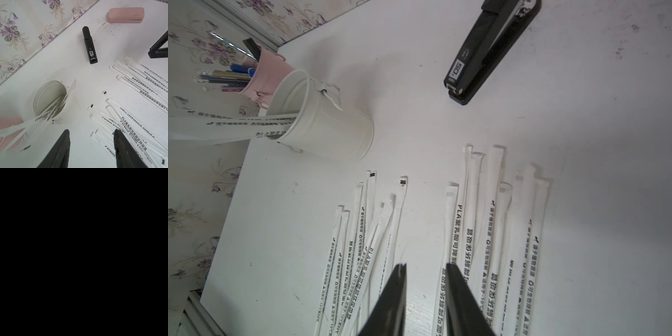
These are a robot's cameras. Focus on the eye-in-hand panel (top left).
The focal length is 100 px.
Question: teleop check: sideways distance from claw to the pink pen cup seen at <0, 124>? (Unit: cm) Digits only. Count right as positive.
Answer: -25.1

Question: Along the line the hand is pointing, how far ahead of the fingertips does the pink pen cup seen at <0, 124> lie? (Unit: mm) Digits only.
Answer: 123

